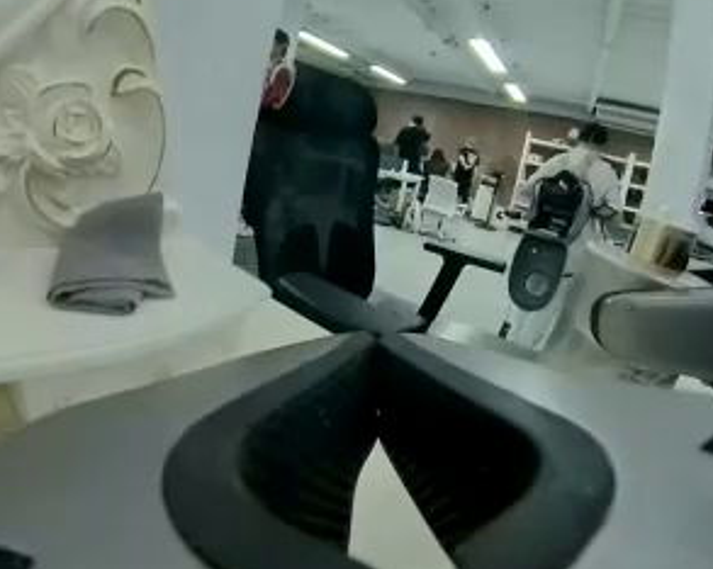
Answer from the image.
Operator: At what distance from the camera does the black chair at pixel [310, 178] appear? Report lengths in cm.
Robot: 90.0 centimeters from the camera.
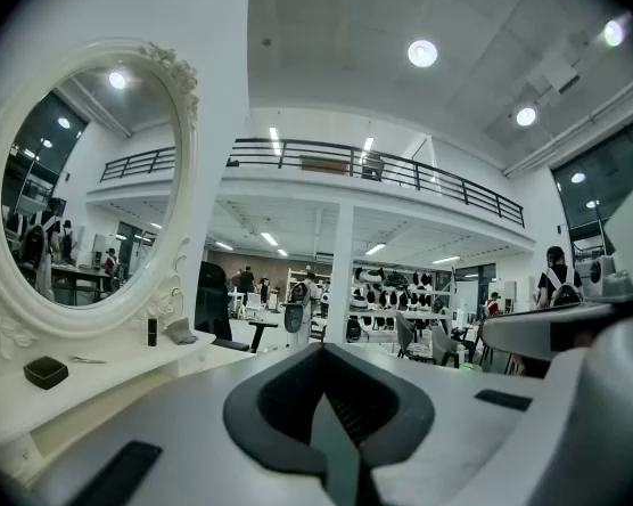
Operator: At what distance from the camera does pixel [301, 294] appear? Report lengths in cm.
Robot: 236.7 centimeters from the camera.
